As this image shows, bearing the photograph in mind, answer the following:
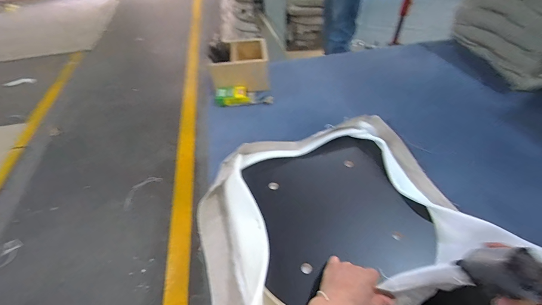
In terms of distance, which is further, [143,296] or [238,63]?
[143,296]

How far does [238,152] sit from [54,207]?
1.544 meters

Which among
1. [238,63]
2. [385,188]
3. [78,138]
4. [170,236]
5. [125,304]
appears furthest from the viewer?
[78,138]

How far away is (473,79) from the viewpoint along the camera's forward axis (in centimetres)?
104.8

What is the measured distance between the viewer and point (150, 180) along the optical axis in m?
1.732

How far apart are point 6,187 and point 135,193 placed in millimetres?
866

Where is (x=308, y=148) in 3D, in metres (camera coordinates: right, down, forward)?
(0.108, -0.011, 0.755)

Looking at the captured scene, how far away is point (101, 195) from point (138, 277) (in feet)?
2.125

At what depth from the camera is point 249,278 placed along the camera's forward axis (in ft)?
1.773

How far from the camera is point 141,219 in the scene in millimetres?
1594

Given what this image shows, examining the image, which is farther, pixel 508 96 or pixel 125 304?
pixel 125 304

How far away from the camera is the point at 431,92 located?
1.160 m

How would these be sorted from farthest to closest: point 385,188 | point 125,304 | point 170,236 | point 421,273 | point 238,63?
point 170,236
point 125,304
point 238,63
point 385,188
point 421,273

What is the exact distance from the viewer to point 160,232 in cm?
153.9

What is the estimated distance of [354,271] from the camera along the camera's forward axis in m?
0.487

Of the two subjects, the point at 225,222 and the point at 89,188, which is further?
the point at 89,188

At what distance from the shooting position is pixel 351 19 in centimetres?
140.9

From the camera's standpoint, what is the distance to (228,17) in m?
2.536

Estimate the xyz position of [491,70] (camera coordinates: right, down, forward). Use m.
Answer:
(0.837, -0.311, 1.002)

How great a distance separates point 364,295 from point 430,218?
283 mm

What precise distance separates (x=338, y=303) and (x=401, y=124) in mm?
1199

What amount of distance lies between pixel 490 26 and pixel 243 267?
48.68 inches

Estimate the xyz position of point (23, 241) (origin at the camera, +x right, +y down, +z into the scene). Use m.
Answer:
(-1.396, 0.500, 1.488)
